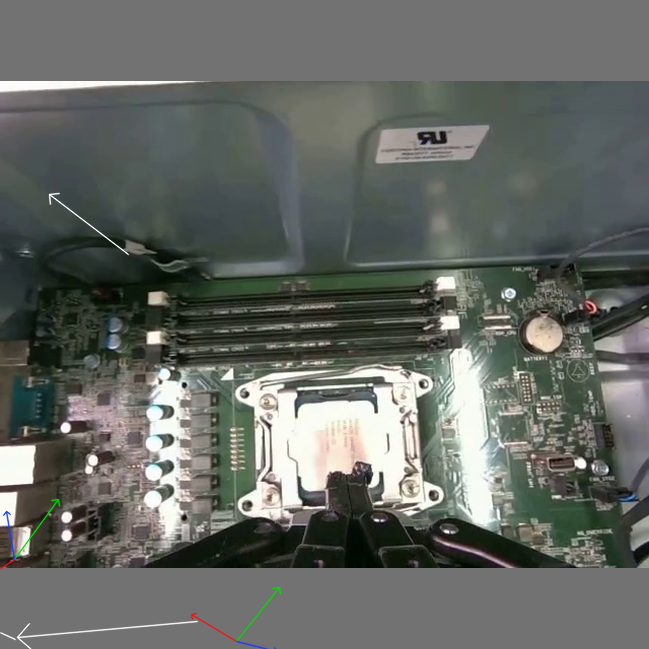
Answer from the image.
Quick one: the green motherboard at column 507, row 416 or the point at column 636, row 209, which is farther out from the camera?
The green motherboard at column 507, row 416
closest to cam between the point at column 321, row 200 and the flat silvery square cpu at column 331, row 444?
The point at column 321, row 200
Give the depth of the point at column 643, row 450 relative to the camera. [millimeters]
222 mm
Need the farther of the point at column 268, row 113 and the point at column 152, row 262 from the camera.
The point at column 152, row 262
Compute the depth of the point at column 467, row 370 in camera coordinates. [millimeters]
216 mm
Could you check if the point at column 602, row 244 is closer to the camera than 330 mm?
Yes
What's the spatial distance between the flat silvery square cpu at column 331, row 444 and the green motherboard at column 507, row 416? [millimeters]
95 mm
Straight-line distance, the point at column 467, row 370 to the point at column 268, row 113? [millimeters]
165 mm
